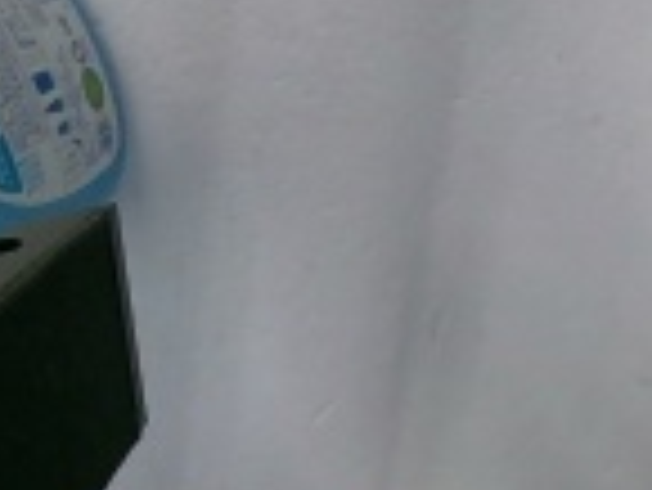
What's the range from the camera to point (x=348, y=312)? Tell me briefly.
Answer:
Depth: 29 cm.
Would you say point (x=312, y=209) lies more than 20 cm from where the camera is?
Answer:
Yep.
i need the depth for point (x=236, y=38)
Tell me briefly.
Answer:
Approximately 27 cm.
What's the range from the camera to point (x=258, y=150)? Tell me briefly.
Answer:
Point (x=258, y=150) sits about 28 cm away.
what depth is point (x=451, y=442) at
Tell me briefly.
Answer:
It's about 30 cm away.
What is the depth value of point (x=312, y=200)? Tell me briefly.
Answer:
Estimated at 28 cm.
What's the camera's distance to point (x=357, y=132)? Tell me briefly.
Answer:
About 27 cm from the camera.
